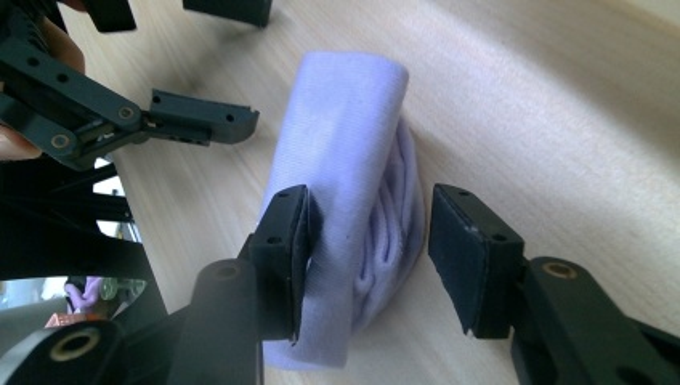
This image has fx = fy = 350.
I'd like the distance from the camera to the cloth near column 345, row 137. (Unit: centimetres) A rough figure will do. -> ~10 cm
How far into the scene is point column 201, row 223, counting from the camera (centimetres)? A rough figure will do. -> ~18 cm
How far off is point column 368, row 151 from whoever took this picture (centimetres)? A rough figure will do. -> ~10 cm
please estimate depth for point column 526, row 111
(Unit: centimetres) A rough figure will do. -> ~10 cm
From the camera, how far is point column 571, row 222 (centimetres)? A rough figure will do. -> ~9 cm
